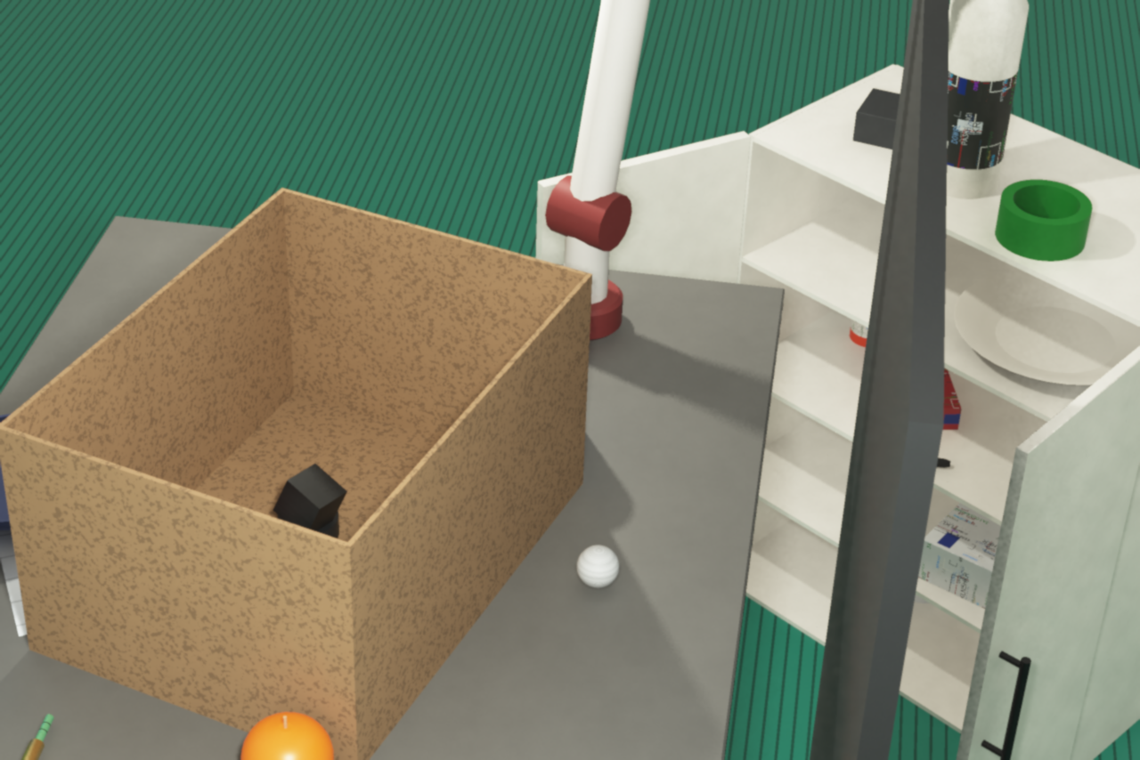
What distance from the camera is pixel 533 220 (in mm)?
3816

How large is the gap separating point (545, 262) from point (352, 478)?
0.898 ft

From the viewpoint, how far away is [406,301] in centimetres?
186.0

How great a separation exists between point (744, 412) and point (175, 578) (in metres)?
0.630

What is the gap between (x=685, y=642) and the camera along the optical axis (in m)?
1.718

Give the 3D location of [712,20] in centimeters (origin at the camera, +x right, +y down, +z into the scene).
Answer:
(30.5, -76.8, 452.1)

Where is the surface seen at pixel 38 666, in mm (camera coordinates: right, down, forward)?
(-419, 226, 1672)

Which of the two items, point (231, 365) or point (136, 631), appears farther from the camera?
point (231, 365)

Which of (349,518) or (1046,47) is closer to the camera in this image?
(349,518)

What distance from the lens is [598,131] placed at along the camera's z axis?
6.471 feet

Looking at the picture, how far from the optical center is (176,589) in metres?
1.567

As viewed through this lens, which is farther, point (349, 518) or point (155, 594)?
point (349, 518)

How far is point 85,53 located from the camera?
14.097ft

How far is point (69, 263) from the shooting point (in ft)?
11.963

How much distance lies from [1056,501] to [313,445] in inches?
31.75

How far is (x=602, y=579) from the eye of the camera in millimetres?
1751

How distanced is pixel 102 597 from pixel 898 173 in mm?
763
